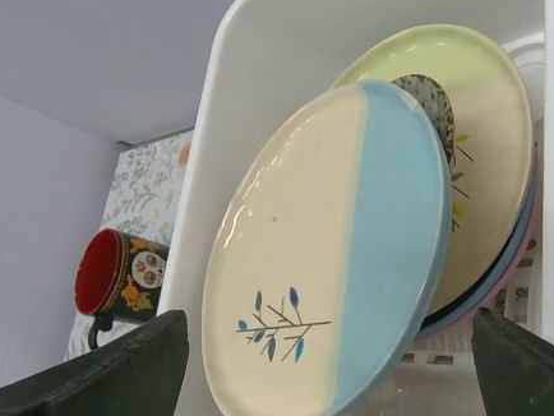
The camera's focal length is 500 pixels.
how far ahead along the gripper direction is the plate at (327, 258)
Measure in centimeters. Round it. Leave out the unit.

9

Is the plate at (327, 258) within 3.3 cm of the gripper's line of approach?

no

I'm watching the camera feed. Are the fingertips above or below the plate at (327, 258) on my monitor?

below

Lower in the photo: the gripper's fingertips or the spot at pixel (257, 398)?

the spot at pixel (257, 398)

